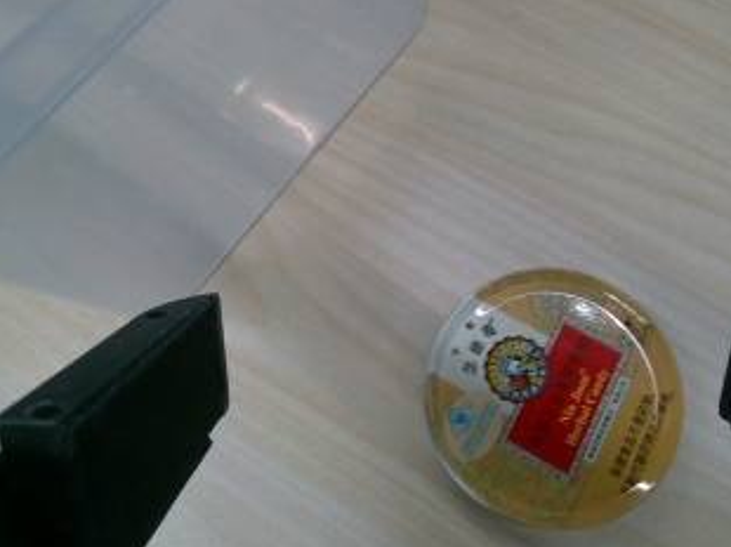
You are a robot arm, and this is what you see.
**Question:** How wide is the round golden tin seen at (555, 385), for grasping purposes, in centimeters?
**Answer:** About 6.8 cm.

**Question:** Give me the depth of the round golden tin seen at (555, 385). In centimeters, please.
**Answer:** Looks like 13.9 cm.

